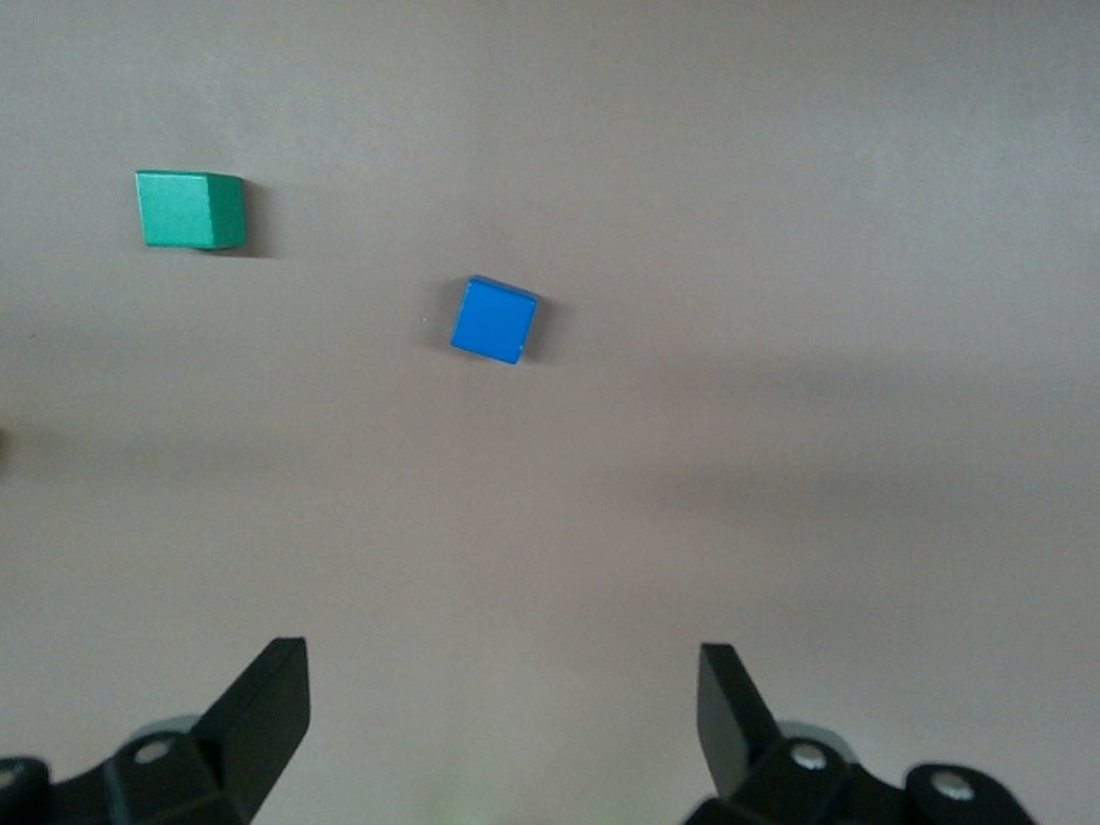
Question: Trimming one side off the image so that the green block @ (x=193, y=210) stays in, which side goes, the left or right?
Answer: Right

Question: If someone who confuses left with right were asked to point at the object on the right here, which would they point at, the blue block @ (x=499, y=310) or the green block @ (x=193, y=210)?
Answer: The green block

